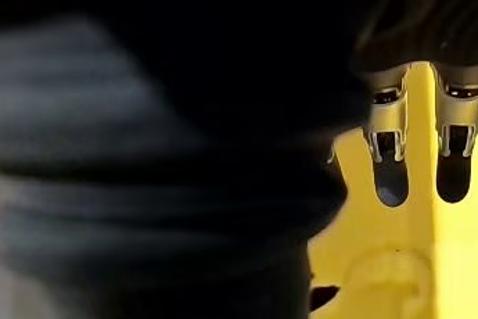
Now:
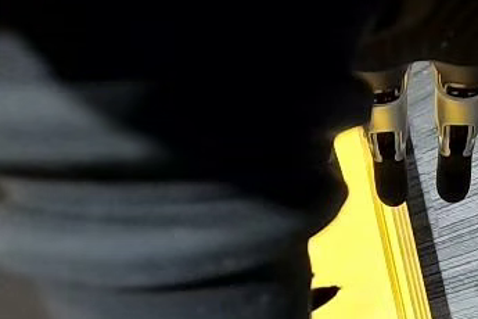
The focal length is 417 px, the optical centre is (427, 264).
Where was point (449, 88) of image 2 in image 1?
on the gripper
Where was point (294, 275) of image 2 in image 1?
on the gripper
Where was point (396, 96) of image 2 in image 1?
on the gripper
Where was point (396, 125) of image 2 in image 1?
on the gripper
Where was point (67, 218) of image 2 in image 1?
on the gripper
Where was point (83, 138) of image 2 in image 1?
on the gripper
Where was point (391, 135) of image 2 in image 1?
on the gripper
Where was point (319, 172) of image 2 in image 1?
on the gripper
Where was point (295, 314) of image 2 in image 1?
on the gripper
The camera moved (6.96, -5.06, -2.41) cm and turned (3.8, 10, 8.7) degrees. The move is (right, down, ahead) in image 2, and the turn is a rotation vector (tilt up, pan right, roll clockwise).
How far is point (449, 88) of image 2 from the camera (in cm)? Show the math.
In image 1: it moves with the camera, so can't triangulate
Estimated depth ≈ 12.8 cm
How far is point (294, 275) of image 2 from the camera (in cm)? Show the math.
In image 1: it moves with the camera, so can't triangulate
Estimated depth ≈ 6.4 cm
